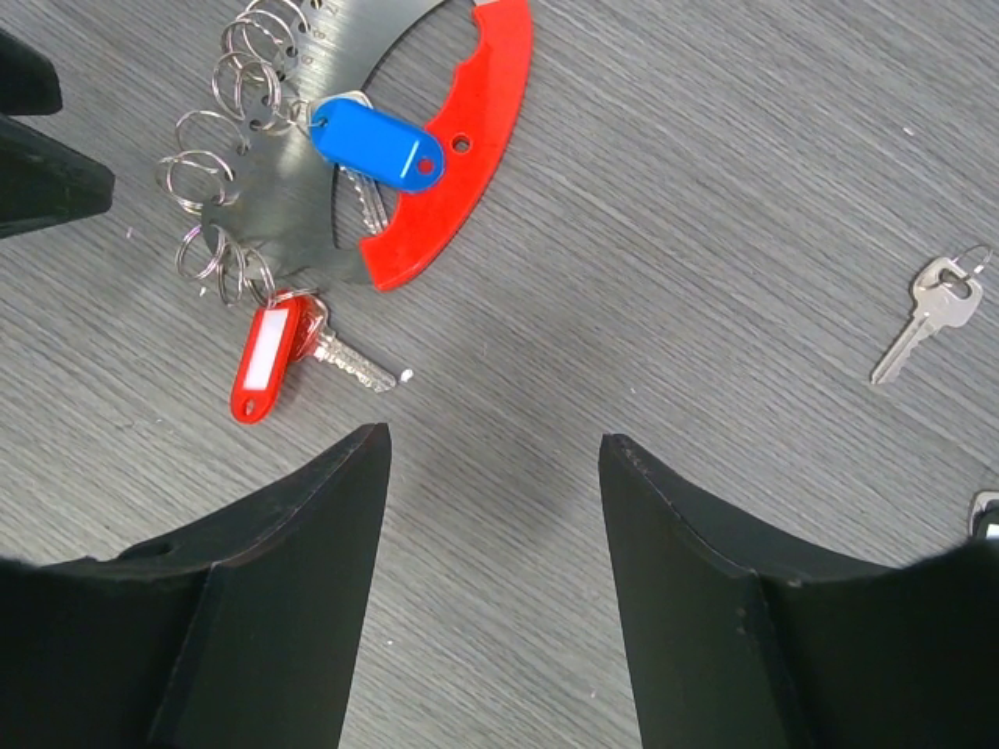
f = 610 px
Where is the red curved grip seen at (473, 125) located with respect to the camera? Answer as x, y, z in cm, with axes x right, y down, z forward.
-1.0, -8.9, 21.8

